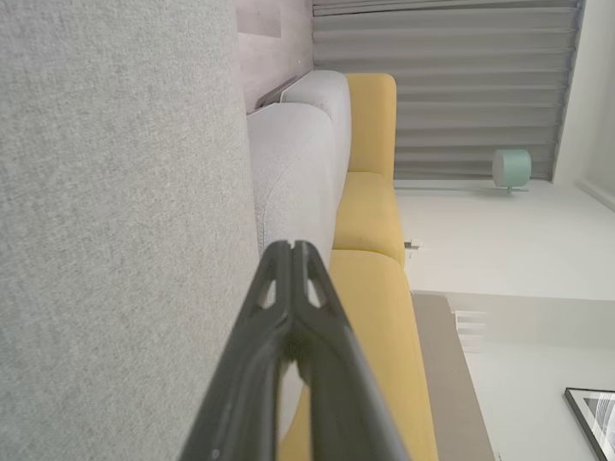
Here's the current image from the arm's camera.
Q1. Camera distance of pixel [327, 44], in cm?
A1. Its depth is about 346.5 cm.

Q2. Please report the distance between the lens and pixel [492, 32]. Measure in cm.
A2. About 328.7 cm from the camera.

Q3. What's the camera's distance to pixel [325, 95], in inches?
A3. Depth: 72.9 in.

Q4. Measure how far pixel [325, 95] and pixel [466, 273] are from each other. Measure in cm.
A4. Just about 118.7 cm.

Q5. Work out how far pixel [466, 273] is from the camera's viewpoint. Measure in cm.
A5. Estimated at 223.0 cm.

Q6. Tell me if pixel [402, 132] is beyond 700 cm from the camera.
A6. No

